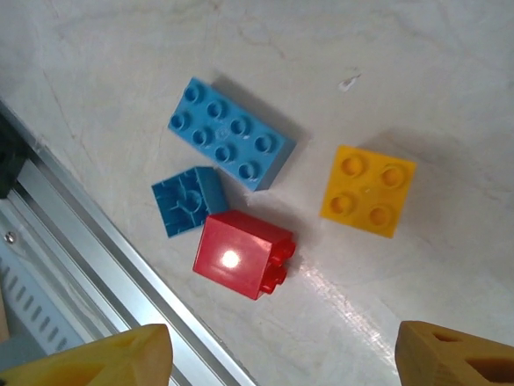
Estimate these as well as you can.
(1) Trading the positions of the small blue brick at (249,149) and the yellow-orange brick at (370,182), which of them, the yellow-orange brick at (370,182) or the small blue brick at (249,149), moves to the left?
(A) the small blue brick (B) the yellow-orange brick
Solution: B
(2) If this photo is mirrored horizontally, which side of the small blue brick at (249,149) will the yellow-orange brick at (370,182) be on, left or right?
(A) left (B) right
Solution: A
